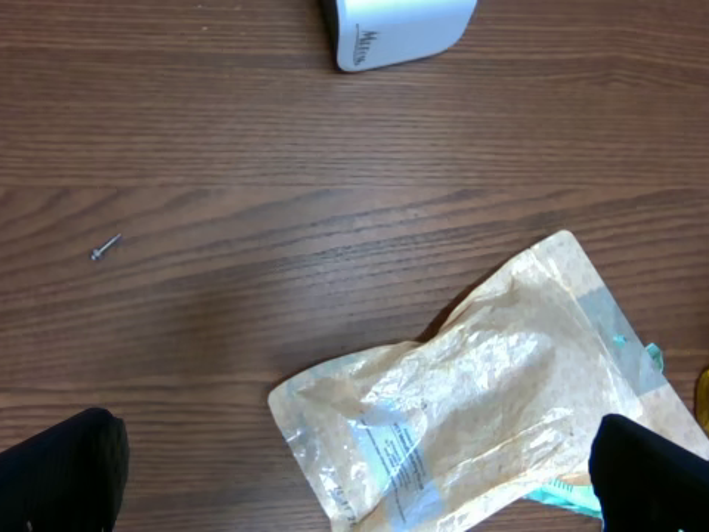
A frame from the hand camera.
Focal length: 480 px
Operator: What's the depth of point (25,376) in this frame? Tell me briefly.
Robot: The camera is separated from point (25,376) by 28.7 centimeters.
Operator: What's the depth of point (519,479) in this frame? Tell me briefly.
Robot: The camera is separated from point (519,479) by 26.0 centimeters.
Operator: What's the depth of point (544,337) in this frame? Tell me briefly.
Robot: The camera is separated from point (544,337) by 29.2 centimeters.
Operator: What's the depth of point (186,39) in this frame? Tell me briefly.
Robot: The camera is separated from point (186,39) by 31.3 centimeters.
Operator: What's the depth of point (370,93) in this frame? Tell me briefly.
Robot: The camera is separated from point (370,93) by 32.9 centimeters.
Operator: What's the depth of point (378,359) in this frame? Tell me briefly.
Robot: The camera is separated from point (378,359) by 30.4 centimeters.
